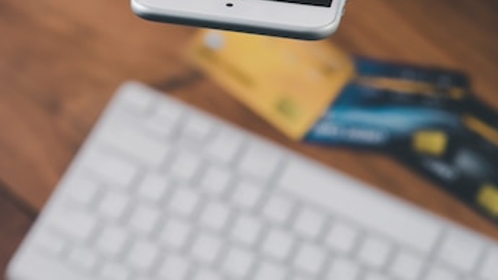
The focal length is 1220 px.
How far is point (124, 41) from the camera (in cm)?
65.4
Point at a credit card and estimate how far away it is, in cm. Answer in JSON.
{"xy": [274, 75], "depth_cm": 64.7}
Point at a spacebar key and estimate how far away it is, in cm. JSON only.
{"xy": [361, 204], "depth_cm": 61.6}
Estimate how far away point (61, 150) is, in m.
0.633
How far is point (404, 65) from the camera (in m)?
0.645
